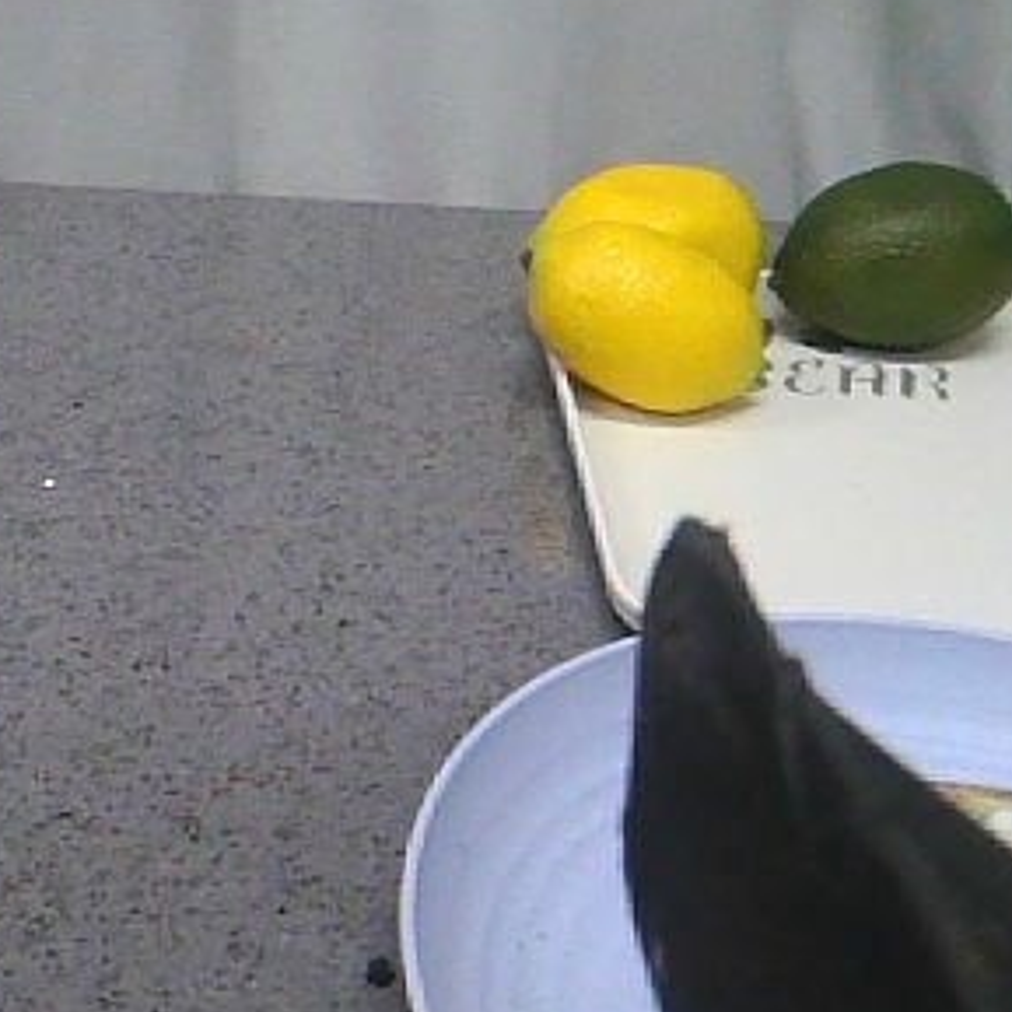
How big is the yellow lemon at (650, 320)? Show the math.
True size ≈ 8.1 cm
Edges: (530, 265), (759, 371)
Size in the image = √((759 − 530)² + (371 − 265)²) = 252 px
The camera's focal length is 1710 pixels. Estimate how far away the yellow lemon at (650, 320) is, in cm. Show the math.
Distance = focal length × true size / size in the image = 1710 × 8.1 / 252 = 55.0 cm
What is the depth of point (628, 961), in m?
0.338
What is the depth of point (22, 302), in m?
0.644
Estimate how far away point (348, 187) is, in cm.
76.8
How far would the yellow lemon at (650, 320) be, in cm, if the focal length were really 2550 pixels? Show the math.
Distance = focal length × true size / size in the image = 2550 × 8.1 / 252 = 82.0 cm
